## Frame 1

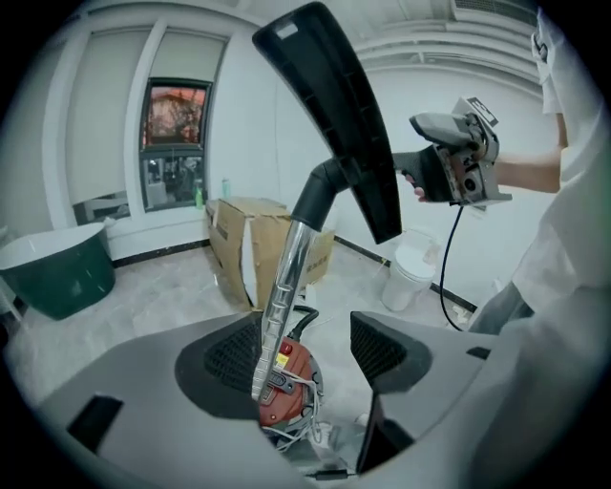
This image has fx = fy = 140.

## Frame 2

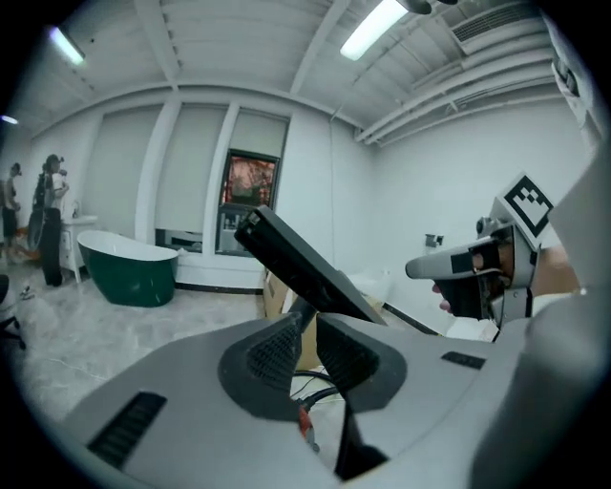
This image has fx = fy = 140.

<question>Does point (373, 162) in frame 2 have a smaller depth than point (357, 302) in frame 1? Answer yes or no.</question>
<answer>no</answer>
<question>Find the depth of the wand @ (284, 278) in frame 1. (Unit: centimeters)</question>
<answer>14.2 cm</answer>
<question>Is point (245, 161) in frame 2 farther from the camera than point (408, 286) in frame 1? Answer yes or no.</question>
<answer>yes</answer>
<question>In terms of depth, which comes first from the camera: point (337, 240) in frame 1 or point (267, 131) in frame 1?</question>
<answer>point (267, 131) in frame 1</answer>
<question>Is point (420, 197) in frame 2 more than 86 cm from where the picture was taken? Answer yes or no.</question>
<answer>yes</answer>
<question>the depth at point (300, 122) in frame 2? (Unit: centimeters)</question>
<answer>171.3 cm</answer>
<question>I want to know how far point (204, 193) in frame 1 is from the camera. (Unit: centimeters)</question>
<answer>142.7 cm</answer>
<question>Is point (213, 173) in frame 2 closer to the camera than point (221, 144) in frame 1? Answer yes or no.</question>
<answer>no</answer>
